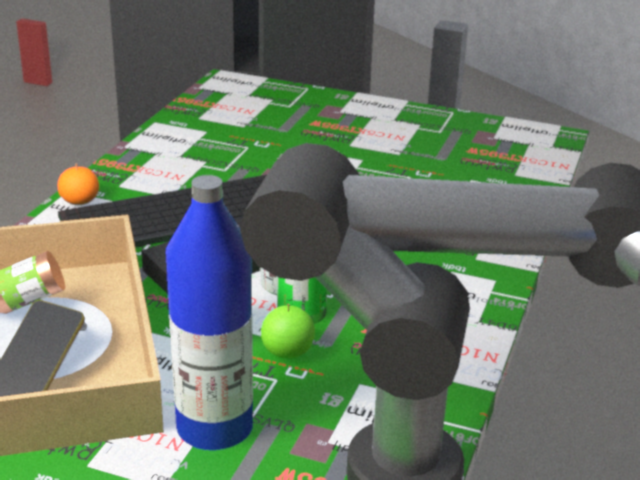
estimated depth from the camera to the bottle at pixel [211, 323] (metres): 1.08
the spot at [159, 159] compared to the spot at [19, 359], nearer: spot at [19, 359]
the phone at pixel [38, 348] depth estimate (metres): 1.24
